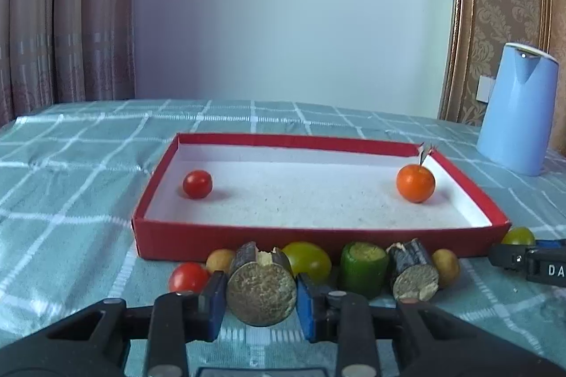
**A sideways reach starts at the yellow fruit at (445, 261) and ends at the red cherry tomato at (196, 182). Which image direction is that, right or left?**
Left

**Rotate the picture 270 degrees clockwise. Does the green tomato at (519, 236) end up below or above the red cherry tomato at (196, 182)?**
Above

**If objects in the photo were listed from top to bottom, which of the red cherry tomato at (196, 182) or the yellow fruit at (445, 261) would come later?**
The yellow fruit

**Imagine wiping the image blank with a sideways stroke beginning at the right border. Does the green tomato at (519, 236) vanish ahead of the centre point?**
Yes

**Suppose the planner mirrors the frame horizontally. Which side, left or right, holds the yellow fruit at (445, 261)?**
Left

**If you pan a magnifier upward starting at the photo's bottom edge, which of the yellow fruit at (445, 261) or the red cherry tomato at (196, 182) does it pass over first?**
The yellow fruit

